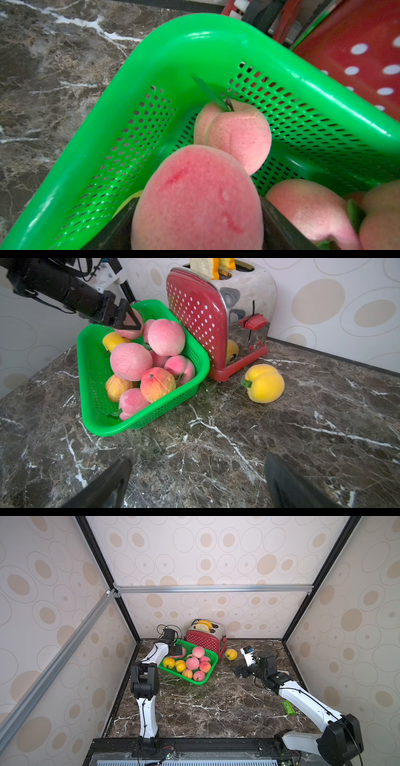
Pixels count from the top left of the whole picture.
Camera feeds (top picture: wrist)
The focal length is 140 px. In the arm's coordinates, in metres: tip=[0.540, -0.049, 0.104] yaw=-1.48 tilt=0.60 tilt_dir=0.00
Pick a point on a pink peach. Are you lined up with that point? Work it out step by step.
Pink peach: at (195, 194)
Where the gripper would land, going straight down: (198, 203)
Offset right in the picture ≈ -0.004 m
Offset up in the picture ≈ 0.015 m
Picture right, in the arm's axes = (cos(yaw), sin(yaw)) = (cos(-1.48), sin(-1.48)) = (0.091, -0.996)
Picture up, in the arm's axes = (-sin(yaw), cos(yaw)) = (0.996, 0.091)
Move = offset right × picture right + offset up × picture up = -0.004 × (0.091, -0.996) + 0.015 × (0.996, 0.091) = (0.015, 0.005) m
New position = tip + move = (0.540, -0.049) + (0.015, 0.005) = (0.555, -0.044) m
Length of the move = √(0.015² + 0.005²) = 0.016 m
Lined up (within 0.02 m)? 0.016 < 0.02, so yes
